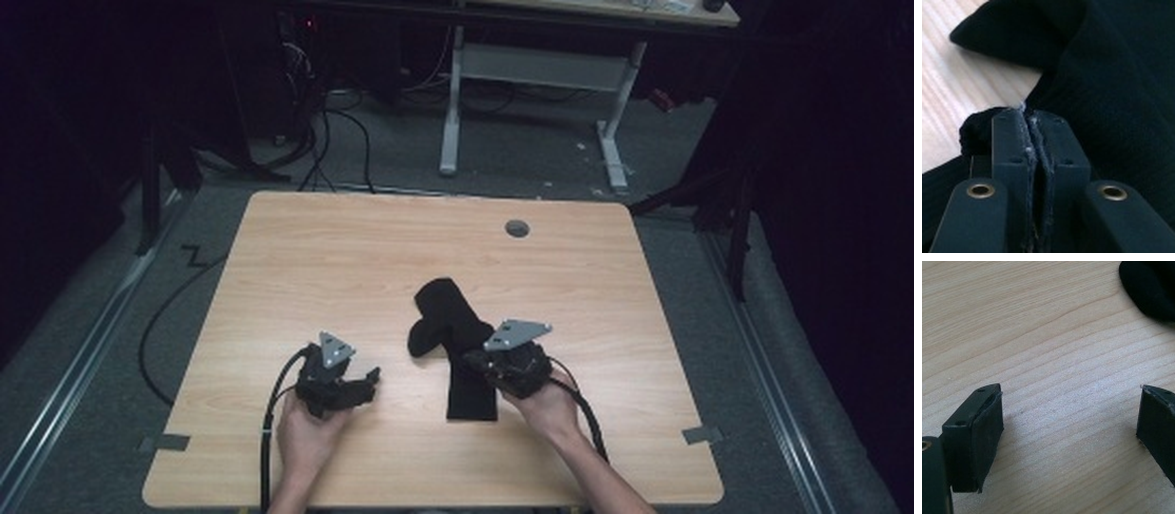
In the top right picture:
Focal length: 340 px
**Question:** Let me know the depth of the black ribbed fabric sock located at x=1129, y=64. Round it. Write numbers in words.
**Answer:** Six inches

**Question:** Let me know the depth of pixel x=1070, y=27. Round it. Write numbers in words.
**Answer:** Seven inches

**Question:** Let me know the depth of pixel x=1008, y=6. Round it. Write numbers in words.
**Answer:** Seven inches

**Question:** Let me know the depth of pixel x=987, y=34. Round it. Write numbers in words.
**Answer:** Seven inches

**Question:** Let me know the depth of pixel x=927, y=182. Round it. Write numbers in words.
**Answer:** Five inches

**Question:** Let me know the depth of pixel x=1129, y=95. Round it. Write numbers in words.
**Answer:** Six inches

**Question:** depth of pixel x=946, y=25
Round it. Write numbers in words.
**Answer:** Eight inches

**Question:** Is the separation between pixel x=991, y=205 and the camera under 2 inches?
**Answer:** No

